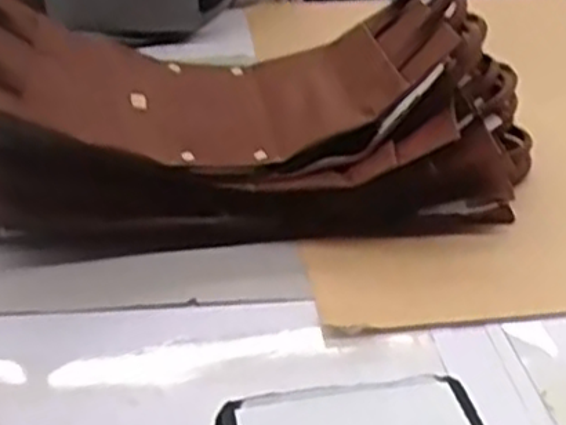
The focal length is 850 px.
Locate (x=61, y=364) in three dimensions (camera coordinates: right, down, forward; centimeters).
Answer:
(-20.5, 14.1, 78.5)

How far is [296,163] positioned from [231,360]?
207mm

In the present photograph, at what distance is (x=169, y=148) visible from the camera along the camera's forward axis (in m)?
1.03

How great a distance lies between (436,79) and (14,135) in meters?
0.45

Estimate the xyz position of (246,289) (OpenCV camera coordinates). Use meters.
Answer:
(-0.036, 0.075, 0.839)

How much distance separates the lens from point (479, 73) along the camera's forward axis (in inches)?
33.98

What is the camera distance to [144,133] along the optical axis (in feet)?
3.30

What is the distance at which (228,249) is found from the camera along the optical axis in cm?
89.5

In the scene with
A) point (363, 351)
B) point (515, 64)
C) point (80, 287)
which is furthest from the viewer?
point (515, 64)

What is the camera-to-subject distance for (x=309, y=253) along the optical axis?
0.87 m

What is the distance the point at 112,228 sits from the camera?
2.905 ft

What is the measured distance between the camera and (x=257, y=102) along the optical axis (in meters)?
0.97

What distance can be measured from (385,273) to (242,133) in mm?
276

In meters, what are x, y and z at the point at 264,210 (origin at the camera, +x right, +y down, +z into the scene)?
(-0.019, -0.002, 0.868)

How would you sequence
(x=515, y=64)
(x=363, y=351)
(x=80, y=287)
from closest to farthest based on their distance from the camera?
(x=363, y=351), (x=80, y=287), (x=515, y=64)

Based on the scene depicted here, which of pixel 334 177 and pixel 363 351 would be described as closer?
pixel 363 351

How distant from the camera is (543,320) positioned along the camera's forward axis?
0.75 metres

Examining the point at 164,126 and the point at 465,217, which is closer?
the point at 465,217

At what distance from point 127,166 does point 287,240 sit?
182mm

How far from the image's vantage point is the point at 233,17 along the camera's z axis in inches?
50.77

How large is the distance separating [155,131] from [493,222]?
0.40m

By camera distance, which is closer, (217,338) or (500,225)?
(217,338)

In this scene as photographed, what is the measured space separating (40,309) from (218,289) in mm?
171
